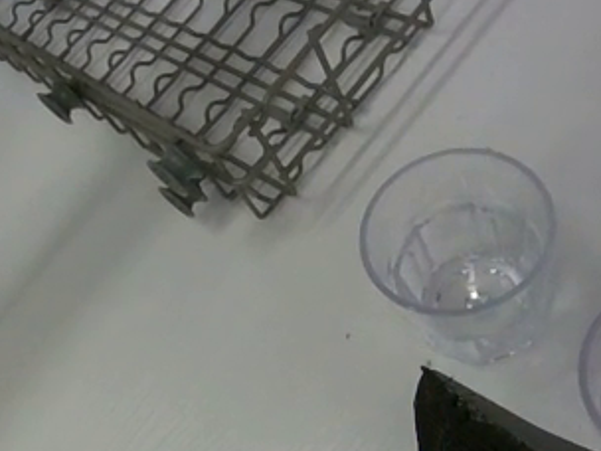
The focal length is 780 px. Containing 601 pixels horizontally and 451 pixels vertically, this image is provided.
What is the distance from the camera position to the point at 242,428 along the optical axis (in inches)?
16.86

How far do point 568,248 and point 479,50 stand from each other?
14.8 centimetres

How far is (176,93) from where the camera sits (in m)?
0.57

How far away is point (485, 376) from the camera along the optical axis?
1.321ft

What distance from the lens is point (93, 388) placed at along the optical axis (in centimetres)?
47.2

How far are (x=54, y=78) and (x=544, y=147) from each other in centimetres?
31.8

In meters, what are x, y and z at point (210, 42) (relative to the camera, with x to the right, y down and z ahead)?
(-0.068, -0.135, 0.582)

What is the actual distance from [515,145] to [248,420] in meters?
0.22

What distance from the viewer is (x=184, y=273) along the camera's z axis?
49.2 centimetres

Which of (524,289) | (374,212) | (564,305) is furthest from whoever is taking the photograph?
(564,305)

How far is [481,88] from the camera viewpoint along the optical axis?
1.605 ft

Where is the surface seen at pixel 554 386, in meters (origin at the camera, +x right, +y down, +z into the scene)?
(0.122, 0.079, 0.389)

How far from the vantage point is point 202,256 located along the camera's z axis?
0.49 m

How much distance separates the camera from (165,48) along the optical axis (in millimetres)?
597

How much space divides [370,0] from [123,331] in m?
0.28

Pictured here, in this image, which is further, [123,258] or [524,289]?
[123,258]

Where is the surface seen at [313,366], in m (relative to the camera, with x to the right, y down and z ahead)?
(0.007, 0.079, 0.433)

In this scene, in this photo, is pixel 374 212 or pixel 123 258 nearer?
pixel 374 212

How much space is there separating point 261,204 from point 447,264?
128 millimetres

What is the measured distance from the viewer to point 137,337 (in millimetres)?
480

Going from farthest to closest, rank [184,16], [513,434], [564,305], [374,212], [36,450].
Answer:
[184,16] → [36,450] → [564,305] → [374,212] → [513,434]

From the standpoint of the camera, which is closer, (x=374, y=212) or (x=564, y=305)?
(x=374, y=212)

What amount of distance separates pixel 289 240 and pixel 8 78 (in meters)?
0.33
